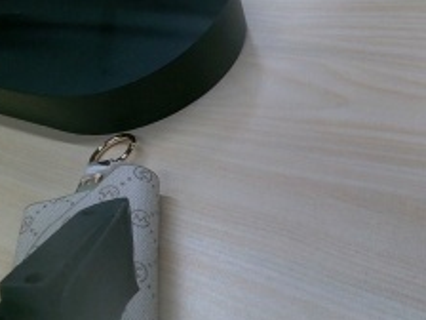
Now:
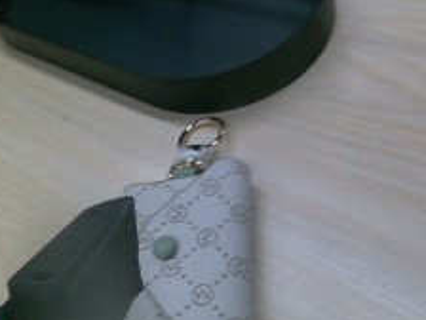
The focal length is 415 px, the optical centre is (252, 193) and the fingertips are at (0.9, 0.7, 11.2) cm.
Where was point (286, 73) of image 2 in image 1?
[197, 84]
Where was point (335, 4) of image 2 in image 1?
[245, 20]
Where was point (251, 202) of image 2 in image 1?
[158, 209]
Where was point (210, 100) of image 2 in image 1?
[121, 116]
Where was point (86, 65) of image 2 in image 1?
out of view
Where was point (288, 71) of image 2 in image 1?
[199, 82]
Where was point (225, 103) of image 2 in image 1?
[136, 120]
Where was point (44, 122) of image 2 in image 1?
out of view
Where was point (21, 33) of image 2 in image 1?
out of view
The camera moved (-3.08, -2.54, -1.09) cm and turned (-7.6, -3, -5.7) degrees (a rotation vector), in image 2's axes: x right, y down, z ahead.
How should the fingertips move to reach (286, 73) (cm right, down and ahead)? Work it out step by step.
In image 1: (197, 84)
Lens distortion: small
Corrected for the turn = (197, 84) rotated by (7.6, 3, 5.7) degrees = (231, 19)
Shift in x = 231 - 286 = -55 px
Pixels from centre = 231 - 252 = -21 px
Depth = (focal length * move right - pixels from centre * move ahead) / shift = (415 * (-3.08) - (-21) * (-1.09)) / (-55) = (-1278.2 - 22.89) / (-55) = -1301.09 / (-55) = 23.7 cm
Right of the camera = (x - centre x) * depth / focal length = (286 - 252) * 23.7 / 415 = 1.9 cm
Down from the camera = (y - centre y) * depth / focal length = (73 - 193) * 23.7 / 415 = -6.9 cm
Offset = (right, down, depth) - fingertips = (1.9, -6.9, 23.7) - (0.9, 0.7, 11.2) = (1.0, -7.6, 12.5) cm
Between the fingers? no
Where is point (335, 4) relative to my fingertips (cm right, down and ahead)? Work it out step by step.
In image 1: (245, 20)
Lens distortion: small
Corrected for the turn = (245, 20) rotated by (7.6, 3, 5.7) degrees = (288, -48)
Shift in y = -48 - 4 = -52 px
Pixels from centre = -48 - 193 = -241 px
Depth = (focal length * move down - pixels from centre * move ahead) / shift = (415 * (-2.54) - (-241) * (-1.09)) / (-52) = (-1054.1 - 262.69) / (-52) = -1316.79 / (-52) = 25.3 cm
Right of the camera = (x - centre x) * depth / focal length = (335 - 252) * 25.3 / 415 = 5.1 cm
Down from the camera = (y - centre y) * depth / focal length = (4 - 193) * 25.3 / 415 = -11.5 cm
Offset = (right, down, depth) - fingertips = (5.1, -11.5, 25.3) - (0.9, 0.7, 11.2) = (4.2, -12.2, 14.1) cm
Between the fingers? no
